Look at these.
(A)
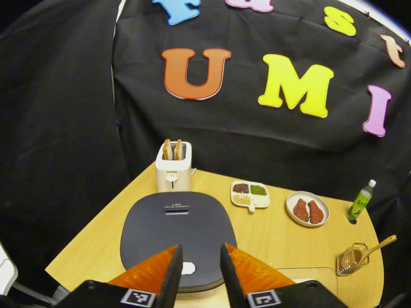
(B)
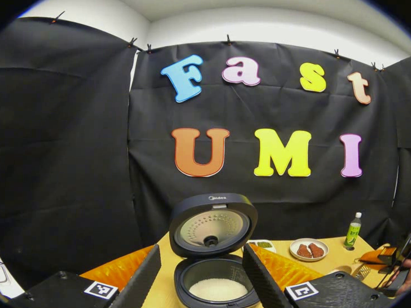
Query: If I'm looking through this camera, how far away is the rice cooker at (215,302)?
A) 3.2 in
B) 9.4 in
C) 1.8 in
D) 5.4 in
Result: B
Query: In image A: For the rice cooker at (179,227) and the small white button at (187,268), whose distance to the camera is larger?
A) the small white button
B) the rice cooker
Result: B
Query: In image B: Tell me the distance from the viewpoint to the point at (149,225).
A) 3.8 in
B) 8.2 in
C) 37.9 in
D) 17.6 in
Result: C
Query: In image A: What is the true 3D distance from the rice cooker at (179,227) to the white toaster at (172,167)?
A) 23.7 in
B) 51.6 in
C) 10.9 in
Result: C
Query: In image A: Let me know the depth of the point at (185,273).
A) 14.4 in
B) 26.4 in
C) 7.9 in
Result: C
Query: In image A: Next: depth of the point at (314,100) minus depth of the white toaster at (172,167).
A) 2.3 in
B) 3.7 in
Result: B
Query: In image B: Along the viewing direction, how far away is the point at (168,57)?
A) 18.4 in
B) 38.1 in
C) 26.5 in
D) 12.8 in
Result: B
